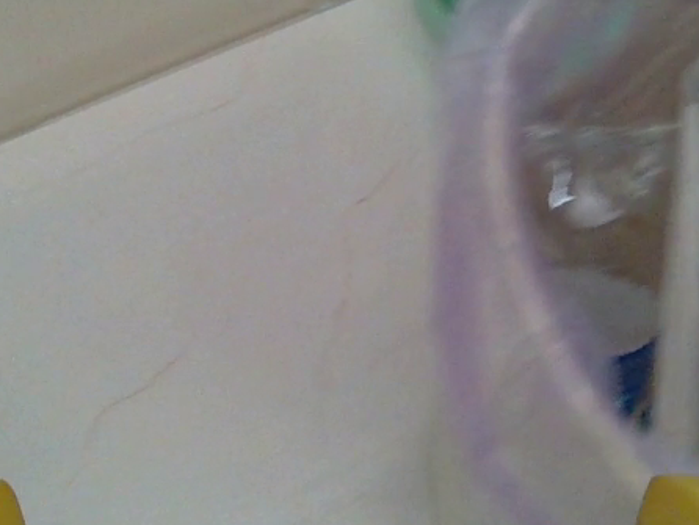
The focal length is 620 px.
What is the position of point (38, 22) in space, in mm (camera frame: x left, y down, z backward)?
(269, -207, -521)

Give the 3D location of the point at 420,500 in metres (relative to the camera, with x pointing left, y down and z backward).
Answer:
(-0.045, 0.151, -0.387)

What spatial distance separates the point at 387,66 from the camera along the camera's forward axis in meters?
0.599

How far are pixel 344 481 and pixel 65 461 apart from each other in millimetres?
187

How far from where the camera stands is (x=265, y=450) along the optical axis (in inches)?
15.87

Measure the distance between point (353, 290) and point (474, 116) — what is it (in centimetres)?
32.4

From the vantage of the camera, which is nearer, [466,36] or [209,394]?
[466,36]

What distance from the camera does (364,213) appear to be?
0.506 m

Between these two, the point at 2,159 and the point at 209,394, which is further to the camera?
the point at 2,159

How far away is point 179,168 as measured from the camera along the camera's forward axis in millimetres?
533

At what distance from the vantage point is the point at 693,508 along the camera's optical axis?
82mm

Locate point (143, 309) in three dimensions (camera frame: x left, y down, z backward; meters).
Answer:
(0.157, 0.036, -0.459)

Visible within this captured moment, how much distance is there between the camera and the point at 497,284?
5.27 inches

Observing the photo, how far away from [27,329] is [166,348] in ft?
0.362

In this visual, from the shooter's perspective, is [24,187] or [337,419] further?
[24,187]

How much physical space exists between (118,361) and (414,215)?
255 millimetres

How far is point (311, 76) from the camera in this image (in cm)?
59.3

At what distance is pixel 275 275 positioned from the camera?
475mm

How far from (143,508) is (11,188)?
0.309 meters

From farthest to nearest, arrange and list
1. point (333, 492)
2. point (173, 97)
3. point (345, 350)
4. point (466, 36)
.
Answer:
point (173, 97) > point (345, 350) > point (333, 492) > point (466, 36)

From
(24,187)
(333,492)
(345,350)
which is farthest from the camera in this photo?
(24,187)

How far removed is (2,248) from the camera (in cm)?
48.9

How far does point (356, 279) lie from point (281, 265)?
60mm
